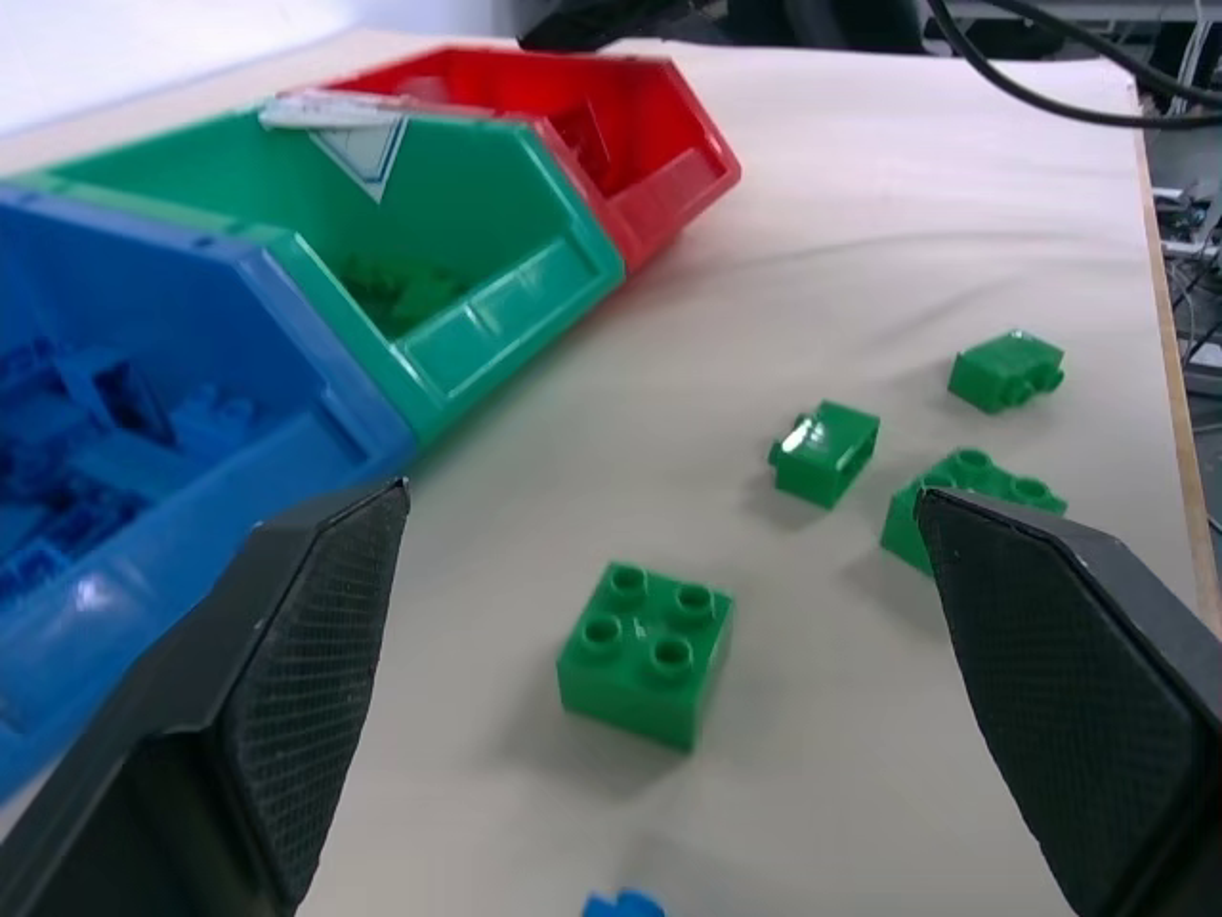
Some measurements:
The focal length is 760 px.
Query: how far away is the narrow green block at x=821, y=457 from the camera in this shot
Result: 21.9cm
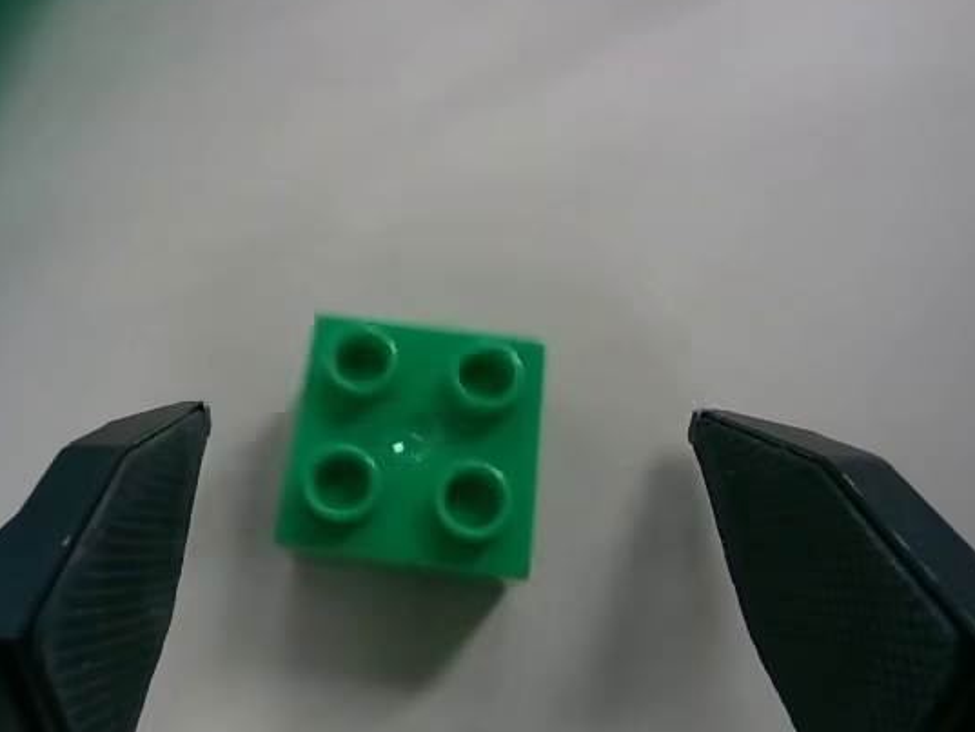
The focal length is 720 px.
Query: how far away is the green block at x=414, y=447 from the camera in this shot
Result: 9.4cm
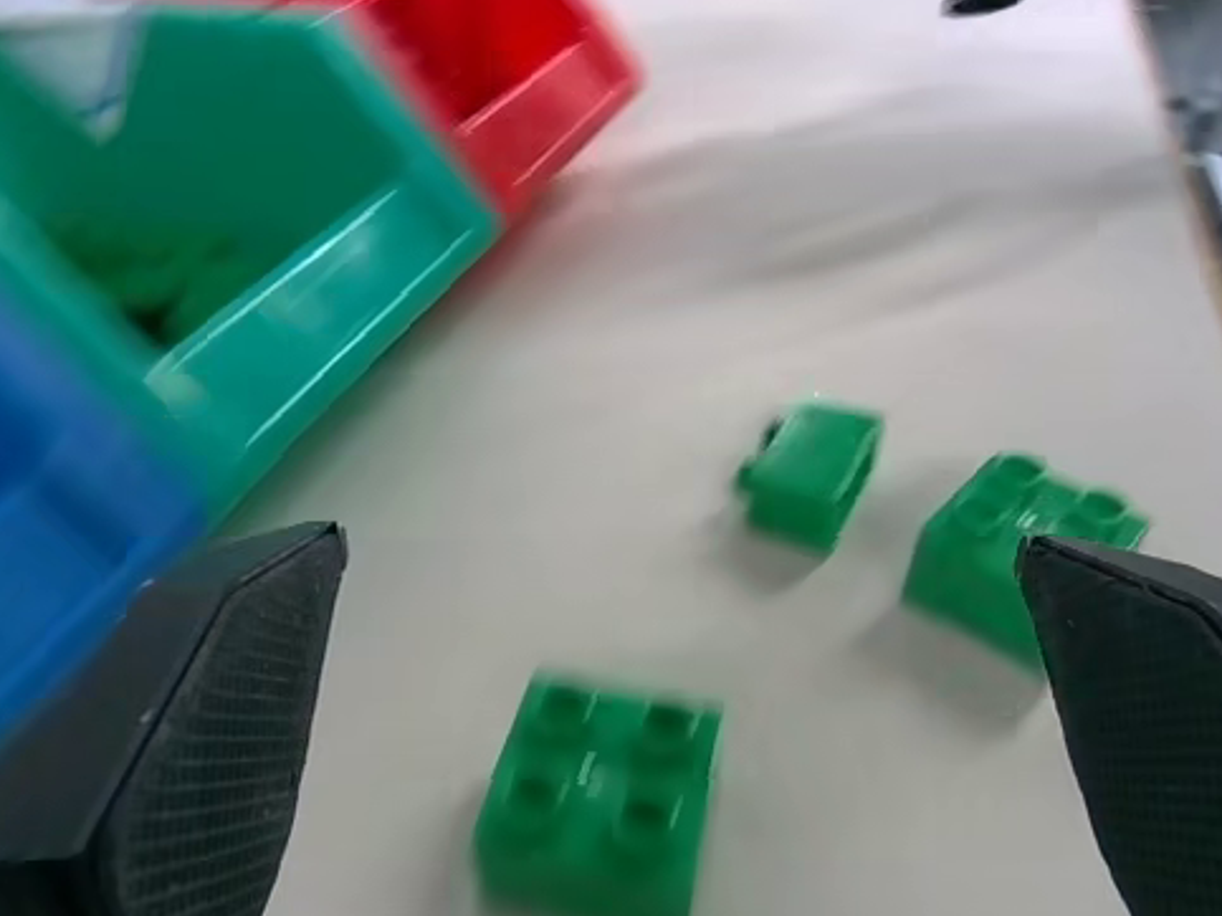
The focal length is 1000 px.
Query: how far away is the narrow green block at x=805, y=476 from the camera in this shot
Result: 20.5cm
